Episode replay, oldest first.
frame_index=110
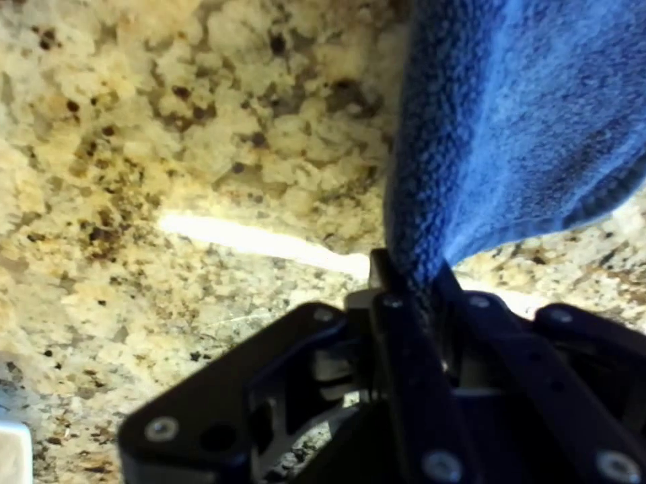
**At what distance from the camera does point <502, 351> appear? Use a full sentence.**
From the lens, point <502, 351> is about 10.0 cm away.

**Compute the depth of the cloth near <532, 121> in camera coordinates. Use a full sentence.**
The range from the camera to the cloth near <532, 121> is 18.8 cm.

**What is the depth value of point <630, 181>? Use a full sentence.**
Point <630, 181> appears at a camera distance of 20.4 cm.

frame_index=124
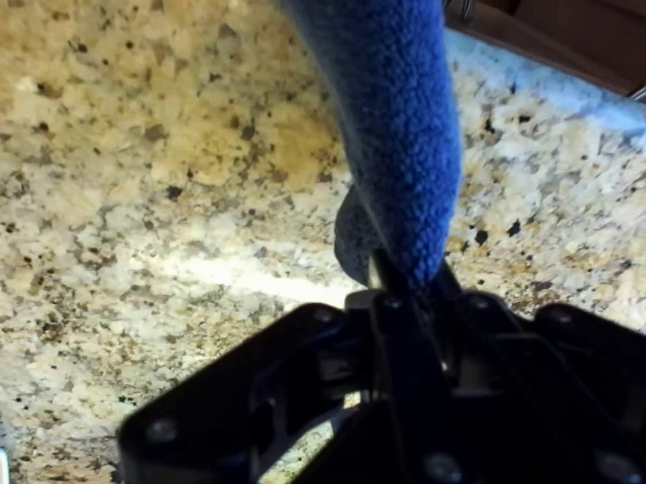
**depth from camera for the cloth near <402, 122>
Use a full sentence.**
The camera depth at the cloth near <402, 122> is 14.0 cm.

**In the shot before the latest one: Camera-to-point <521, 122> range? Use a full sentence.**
Seen from the camera, point <521, 122> lies at a depth of 18.8 cm.

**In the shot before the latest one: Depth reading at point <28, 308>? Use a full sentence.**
The camera is separated from point <28, 308> by 24.1 cm.

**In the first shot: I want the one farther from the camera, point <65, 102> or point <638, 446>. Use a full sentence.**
As for point <65, 102> and point <638, 446>, the farther away is point <65, 102>.

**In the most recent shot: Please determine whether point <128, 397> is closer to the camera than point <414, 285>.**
no

